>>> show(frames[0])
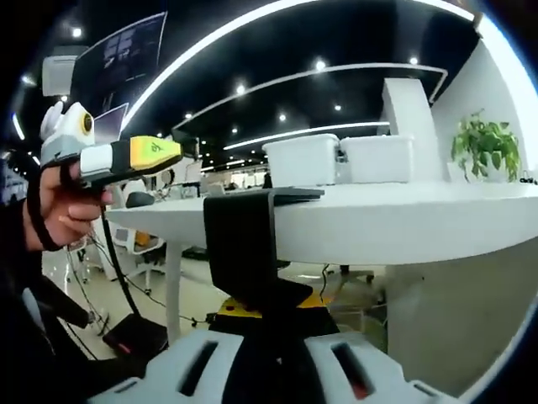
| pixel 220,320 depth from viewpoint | 66 mm |
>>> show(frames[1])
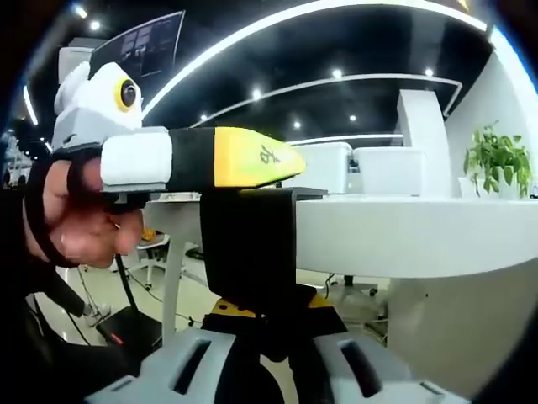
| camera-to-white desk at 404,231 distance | 41 mm |
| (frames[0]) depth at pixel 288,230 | 73 mm |
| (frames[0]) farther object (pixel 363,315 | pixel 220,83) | Pixel 220,83 |
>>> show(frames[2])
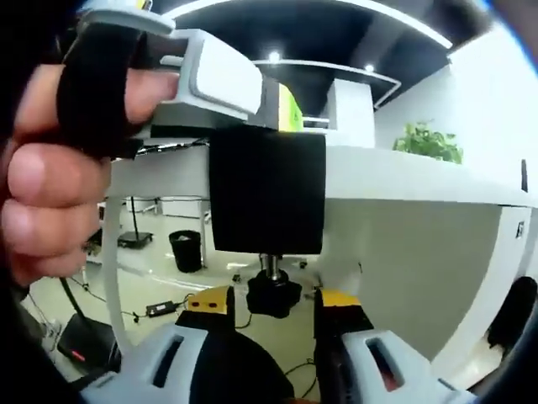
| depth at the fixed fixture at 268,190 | 72 mm |
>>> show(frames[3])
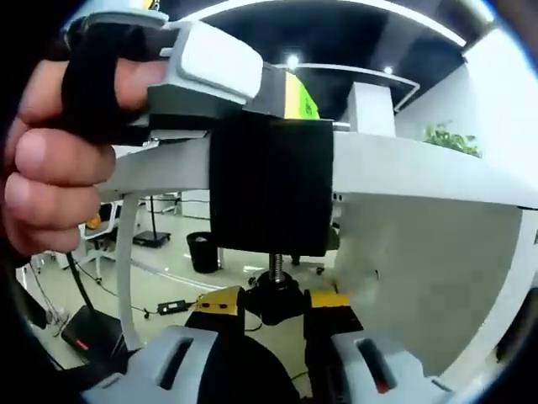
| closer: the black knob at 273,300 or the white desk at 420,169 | The white desk |
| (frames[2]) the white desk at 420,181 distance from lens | 68 mm |
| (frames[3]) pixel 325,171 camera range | 62 mm |
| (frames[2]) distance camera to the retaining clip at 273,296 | 95 mm |
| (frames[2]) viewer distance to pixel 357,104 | 2635 mm |
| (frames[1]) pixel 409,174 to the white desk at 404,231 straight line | 888 mm |
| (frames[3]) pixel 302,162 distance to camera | 63 mm |
